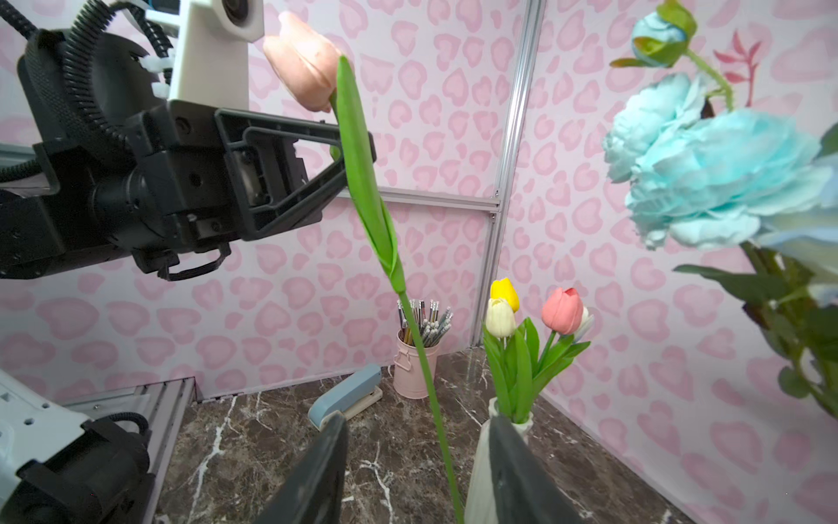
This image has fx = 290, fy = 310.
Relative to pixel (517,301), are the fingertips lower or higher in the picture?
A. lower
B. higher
A
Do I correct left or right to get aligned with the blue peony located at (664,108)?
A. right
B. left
A
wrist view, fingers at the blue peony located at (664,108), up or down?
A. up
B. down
A
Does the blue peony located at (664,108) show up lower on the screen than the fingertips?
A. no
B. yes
A
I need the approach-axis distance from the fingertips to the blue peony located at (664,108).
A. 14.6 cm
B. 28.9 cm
A
